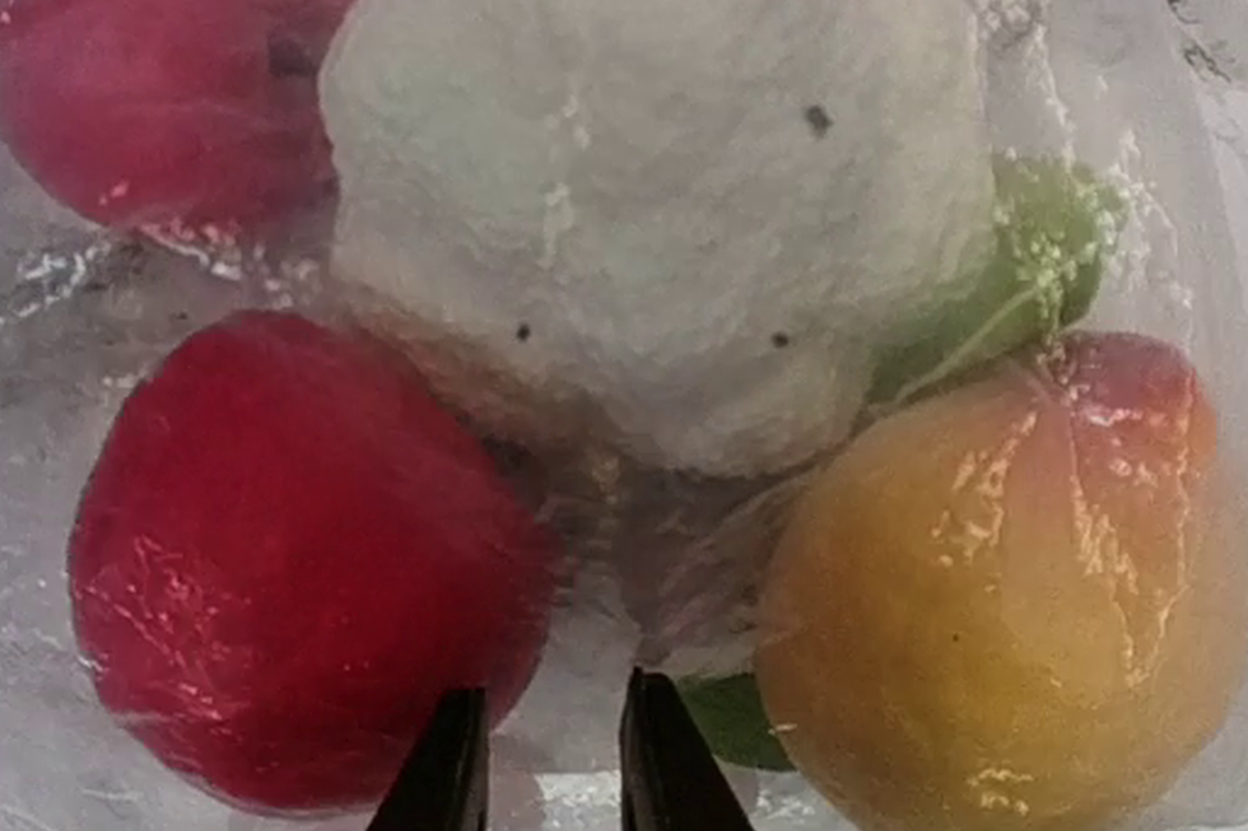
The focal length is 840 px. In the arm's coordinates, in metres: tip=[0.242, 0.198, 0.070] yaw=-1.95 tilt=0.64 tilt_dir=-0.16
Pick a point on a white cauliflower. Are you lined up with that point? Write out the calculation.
White cauliflower: at (654, 98)
Going straight down, the gripper lands at: (597, 610)
Error right in the picture ~ 0.013 m
Error up in the picture ~ 0.072 m
Picture right, in the arm's axes = (cos(yaw), sin(yaw)) = (cos(-1.95), sin(-1.95)) = (-0.370, -0.929)
Picture up, in the arm's axes = (-sin(yaw), cos(yaw)) = (0.929, -0.370)
Move = error right * picture right + error up * picture up = 0.013 * (-0.370, -0.929) + 0.072 * (0.929, -0.370) = (0.062, -0.039) m
New position = tip + move = (0.242, 0.198) + (0.062, -0.039) = (0.304, 0.159) m
Distance to move = sqrt(0.062**2 + (-0.039)**2) = 0.073 m
Lined up (within 0.02 m)? 0.073 >= 0.02, so no
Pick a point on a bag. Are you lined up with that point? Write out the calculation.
Bag: at (734, 313)
Going straight down, the gripper lands at: (597, 610)
Error right in the picture ~ 0.023 m
Error up in the picture ~ 0.049 m
Picture right, in the arm's axes = (cos(yaw), sin(yaw)) = (cos(-1.95), sin(-1.95)) = (-0.370, -0.929)
Picture up, in the arm's axes = (-sin(yaw), cos(yaw)) = (0.929, -0.370)
Move = error right * picture right + error up * picture up = 0.023 * (-0.370, -0.929) + 0.049 * (0.929, -0.370) = (0.037, -0.039) m
New position = tip + move = (0.242, 0.198) + (0.037, -0.039) = (0.279, 0.159) m
Distance to move = sqrt(0.037**2 + (-0.039)**2) = 0.054 m
Lined up (within 0.02 m)? 0.054 >= 0.02, so no
